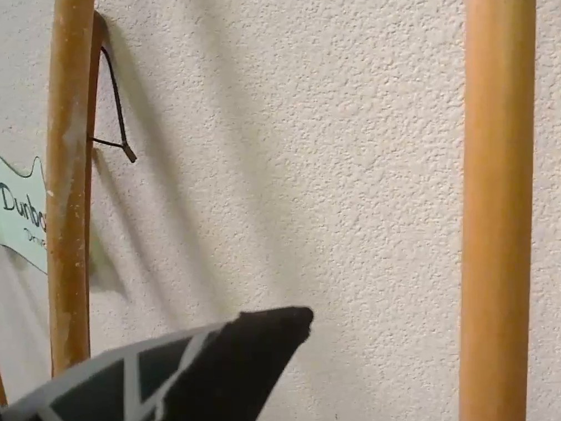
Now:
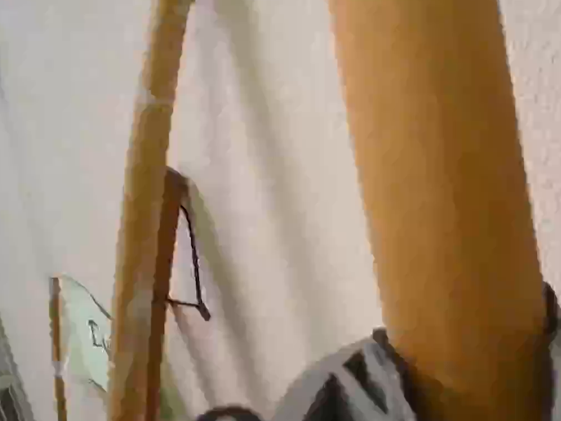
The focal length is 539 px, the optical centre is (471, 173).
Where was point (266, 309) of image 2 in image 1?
[196, 145]
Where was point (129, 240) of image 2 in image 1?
[63, 69]
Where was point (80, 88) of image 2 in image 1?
out of view
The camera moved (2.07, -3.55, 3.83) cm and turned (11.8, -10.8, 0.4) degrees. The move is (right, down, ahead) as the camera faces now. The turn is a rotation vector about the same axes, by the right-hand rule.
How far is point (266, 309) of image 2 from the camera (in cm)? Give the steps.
In image 1: (196, 145)
Lens distortion: too large to triangulate
Depth by eye ≈ 39.7 cm
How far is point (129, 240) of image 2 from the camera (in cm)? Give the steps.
In image 1: (63, 69)
Lens distortion: too large to triangulate
Depth by eye ≈ 31.5 cm
